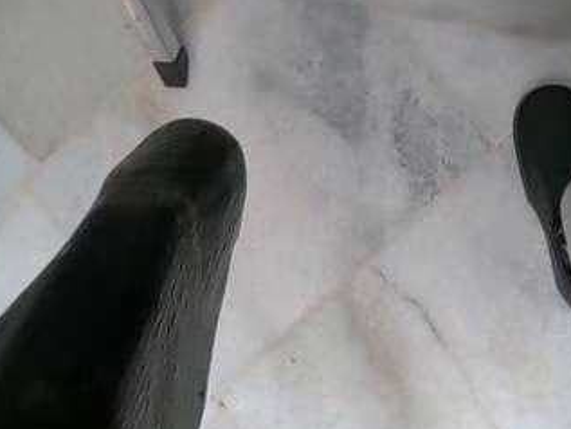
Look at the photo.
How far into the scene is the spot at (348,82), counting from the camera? 23.7 inches
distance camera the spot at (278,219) 25.2 inches
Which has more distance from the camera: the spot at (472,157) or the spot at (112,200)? The spot at (472,157)
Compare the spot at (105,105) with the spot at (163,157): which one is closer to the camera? The spot at (163,157)
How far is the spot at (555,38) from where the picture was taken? 21.7 inches
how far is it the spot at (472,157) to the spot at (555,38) 4.6 inches
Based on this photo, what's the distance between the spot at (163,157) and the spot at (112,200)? 0.5 inches
